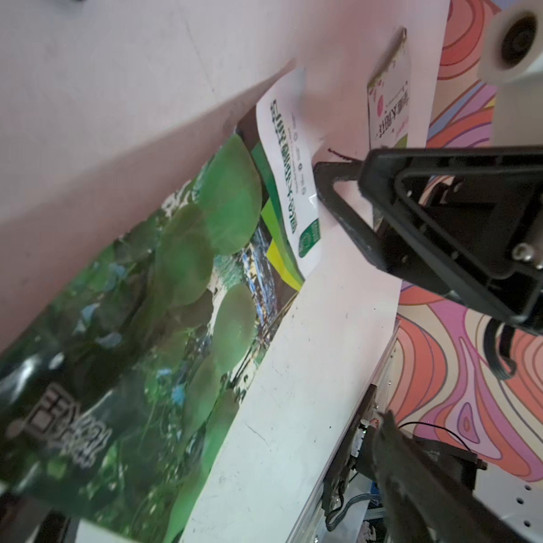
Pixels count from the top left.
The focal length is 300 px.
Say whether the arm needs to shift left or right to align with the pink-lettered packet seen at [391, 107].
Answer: Going by the photo, right.
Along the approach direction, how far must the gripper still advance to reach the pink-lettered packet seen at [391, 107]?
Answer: 0.247 m in the pointing direction.
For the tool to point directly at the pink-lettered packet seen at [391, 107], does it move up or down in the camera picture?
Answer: Up, as the camera sees it.
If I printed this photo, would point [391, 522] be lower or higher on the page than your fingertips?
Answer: Point [391, 522] is lower in the photo.
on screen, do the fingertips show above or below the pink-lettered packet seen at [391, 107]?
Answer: In the picture, the fingertips are below the pink-lettered packet seen at [391, 107].
